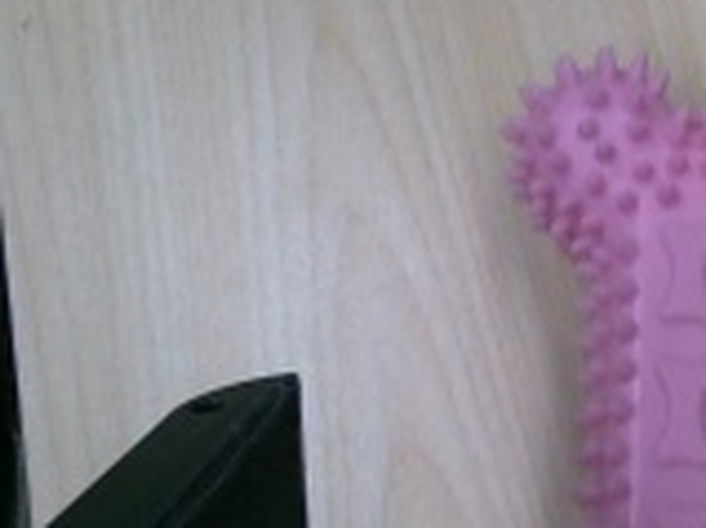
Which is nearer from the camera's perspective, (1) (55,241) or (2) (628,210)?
(2) (628,210)

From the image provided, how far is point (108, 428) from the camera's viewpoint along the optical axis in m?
0.184

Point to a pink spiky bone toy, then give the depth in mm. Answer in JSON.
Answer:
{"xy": [690, 437], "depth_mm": 128}

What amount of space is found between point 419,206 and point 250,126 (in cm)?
3.7

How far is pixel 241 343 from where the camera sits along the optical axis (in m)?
0.181

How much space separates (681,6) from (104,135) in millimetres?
113

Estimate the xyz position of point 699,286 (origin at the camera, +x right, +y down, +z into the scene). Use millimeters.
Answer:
(50, 3, 135)

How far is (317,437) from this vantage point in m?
0.172

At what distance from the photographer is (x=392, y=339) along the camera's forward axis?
17.3 cm

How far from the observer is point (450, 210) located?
0.582ft

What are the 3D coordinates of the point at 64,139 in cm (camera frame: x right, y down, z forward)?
(-5.4, -2.3, 20.5)

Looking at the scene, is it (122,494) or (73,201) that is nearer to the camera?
(122,494)

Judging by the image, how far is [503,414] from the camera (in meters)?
0.163

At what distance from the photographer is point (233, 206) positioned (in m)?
0.190

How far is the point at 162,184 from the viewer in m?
0.196

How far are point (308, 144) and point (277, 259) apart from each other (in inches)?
0.90

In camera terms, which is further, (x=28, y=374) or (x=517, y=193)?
(x=28, y=374)
